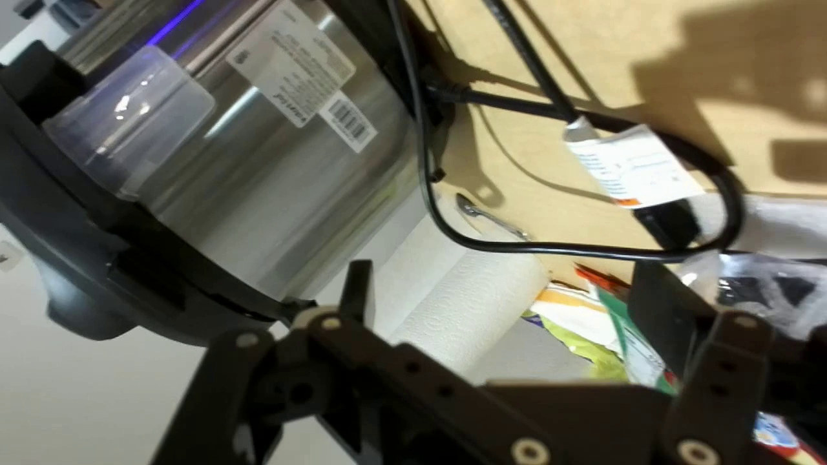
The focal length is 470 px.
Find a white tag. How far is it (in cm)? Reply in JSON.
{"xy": [285, 57], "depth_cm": 28.9}
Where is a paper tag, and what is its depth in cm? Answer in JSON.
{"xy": [340, 112], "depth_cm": 30.7}
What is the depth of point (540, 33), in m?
0.240
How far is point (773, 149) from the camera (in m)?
0.188
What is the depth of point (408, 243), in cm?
68.2
